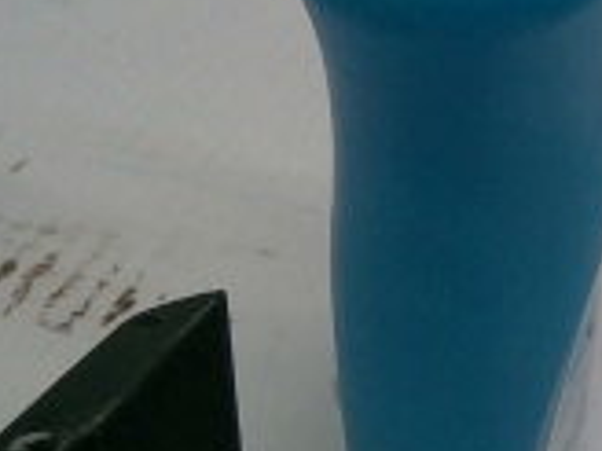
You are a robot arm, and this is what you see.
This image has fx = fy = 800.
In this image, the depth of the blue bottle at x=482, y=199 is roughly 10.0 cm.
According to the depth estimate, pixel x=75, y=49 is 39.3 cm from the camera.
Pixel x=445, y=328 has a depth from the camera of 11.4 cm.
